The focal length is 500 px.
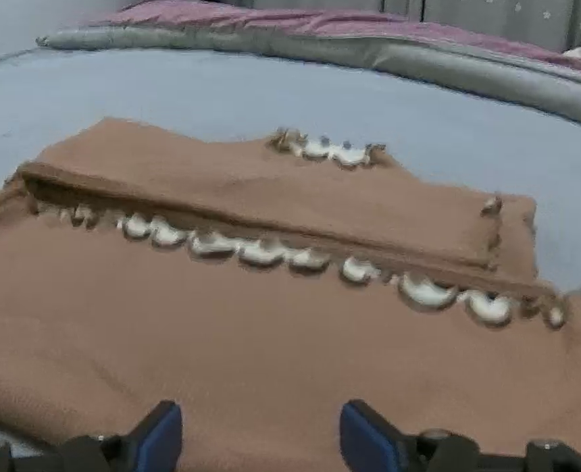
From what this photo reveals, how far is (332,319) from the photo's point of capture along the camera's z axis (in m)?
0.217

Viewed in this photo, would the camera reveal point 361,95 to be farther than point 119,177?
Yes

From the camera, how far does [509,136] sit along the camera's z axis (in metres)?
0.605

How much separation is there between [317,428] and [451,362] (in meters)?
0.069

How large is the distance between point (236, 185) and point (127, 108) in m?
0.338

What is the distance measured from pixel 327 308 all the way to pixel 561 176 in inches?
15.44

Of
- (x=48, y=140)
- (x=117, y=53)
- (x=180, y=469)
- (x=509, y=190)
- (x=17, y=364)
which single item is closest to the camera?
(x=180, y=469)

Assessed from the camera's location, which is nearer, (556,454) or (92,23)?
(556,454)

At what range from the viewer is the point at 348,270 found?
246 mm

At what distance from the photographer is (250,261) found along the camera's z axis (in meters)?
0.255

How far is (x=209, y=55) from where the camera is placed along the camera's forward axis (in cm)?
104.7

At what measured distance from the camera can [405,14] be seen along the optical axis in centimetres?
214.1

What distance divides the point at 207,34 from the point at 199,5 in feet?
1.401

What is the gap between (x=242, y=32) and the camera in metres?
1.066

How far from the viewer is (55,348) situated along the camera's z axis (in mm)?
187

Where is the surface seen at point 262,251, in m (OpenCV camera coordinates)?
(-0.014, 0.008, 0.261)

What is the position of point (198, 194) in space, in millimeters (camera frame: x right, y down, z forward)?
(-59, -28, 322)

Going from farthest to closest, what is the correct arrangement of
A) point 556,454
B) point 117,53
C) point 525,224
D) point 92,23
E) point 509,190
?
point 92,23 > point 117,53 > point 509,190 > point 525,224 > point 556,454

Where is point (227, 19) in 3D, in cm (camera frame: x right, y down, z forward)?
(-14.0, -50.7, 108.9)

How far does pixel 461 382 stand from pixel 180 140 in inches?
11.60

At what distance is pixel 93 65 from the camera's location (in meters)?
0.939

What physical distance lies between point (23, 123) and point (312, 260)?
464 millimetres

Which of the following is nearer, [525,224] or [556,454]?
[556,454]
